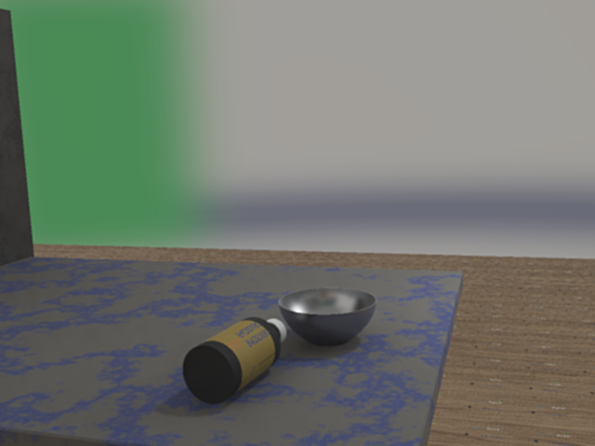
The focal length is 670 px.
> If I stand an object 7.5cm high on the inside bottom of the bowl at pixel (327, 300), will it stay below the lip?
No.
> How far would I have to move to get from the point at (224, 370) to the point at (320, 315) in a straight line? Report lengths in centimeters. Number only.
16.1
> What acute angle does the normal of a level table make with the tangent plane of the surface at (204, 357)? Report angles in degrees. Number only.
0
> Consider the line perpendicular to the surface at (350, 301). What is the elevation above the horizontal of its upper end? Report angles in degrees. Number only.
23
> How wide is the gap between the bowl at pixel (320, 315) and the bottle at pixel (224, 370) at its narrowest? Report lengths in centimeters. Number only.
2.0
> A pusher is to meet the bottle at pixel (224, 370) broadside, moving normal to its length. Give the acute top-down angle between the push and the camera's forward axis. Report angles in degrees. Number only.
65
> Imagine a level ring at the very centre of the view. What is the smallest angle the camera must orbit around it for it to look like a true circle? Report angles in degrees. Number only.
81
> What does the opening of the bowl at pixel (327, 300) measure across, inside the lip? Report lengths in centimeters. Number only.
11.8
